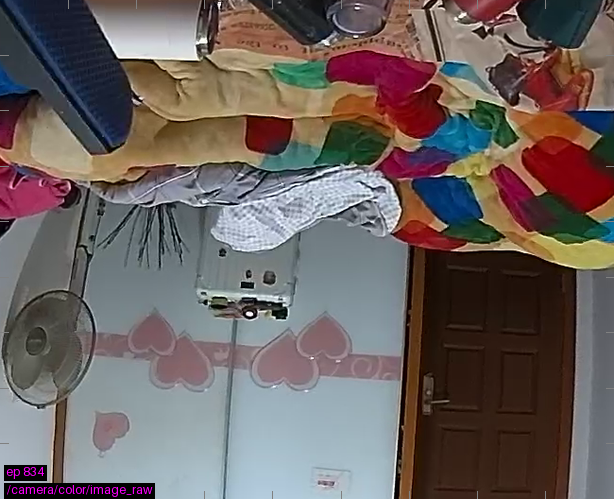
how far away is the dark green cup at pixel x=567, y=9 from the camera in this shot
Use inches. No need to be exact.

18

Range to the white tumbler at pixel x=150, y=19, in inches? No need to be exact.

21

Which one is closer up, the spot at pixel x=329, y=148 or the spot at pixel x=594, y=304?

spot at pixel x=329, y=148

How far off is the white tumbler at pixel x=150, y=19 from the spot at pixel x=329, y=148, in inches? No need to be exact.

22

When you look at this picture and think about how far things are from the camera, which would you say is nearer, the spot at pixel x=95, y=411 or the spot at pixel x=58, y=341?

spot at pixel x=58, y=341

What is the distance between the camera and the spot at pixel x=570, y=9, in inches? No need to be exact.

18

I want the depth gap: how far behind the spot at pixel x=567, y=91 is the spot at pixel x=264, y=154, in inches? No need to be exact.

12

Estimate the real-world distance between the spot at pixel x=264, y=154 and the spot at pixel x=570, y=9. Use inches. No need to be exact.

26

